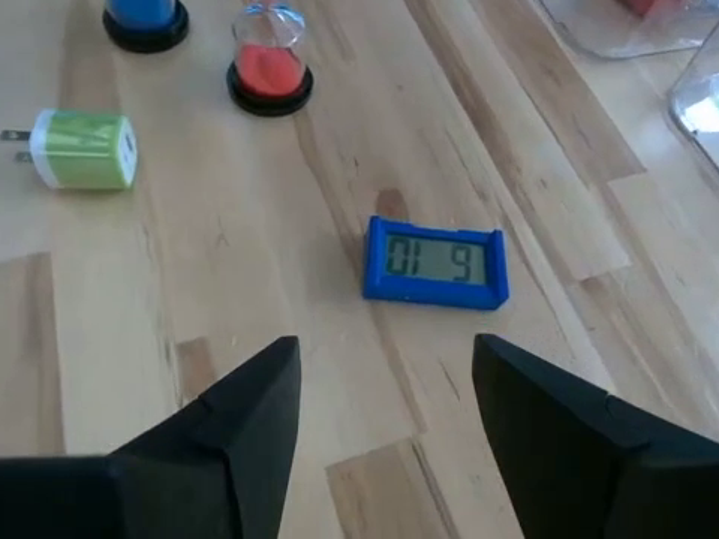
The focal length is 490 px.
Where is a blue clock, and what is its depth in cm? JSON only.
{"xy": [435, 267], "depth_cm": 21.5}
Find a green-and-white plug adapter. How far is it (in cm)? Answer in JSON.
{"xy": [81, 142], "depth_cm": 20.3}
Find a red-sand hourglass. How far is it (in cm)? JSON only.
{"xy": [268, 74], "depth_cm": 24.4}
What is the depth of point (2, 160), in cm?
22.6
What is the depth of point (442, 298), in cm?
21.0
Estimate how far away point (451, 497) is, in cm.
18.4
